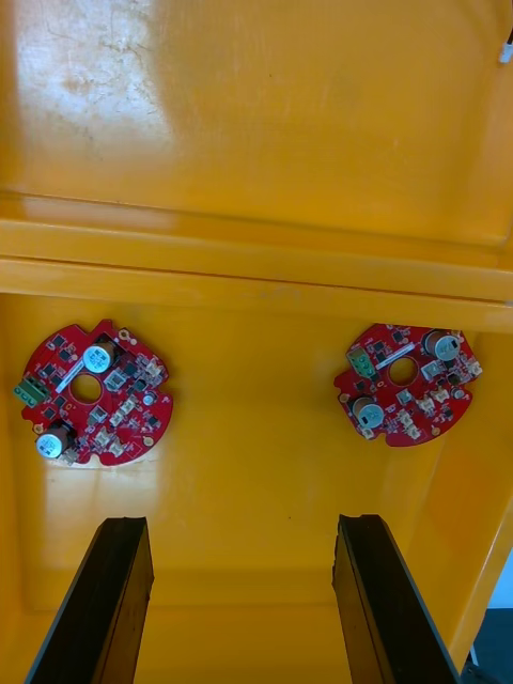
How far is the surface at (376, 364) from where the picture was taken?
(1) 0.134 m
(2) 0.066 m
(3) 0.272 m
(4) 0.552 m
3
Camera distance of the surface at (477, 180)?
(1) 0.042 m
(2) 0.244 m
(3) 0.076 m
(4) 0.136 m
2
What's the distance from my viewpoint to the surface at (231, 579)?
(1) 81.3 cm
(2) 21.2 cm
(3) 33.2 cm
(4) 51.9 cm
3
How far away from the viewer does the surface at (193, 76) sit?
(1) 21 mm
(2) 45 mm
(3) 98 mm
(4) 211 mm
4
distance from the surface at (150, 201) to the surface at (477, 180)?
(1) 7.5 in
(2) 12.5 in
1
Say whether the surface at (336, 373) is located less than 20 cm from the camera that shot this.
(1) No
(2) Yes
1
